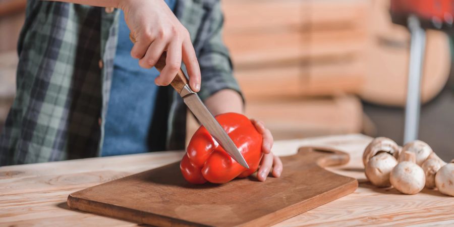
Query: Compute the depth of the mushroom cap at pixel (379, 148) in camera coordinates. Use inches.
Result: 39.1 in
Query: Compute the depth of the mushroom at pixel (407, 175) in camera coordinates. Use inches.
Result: 35.9 in
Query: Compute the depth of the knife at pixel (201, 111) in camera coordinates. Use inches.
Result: 36.1 in
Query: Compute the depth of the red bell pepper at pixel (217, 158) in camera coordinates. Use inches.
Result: 35.8 in
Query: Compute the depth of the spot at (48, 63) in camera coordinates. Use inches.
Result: 46.0 in
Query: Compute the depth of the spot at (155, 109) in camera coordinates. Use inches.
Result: 49.9 in
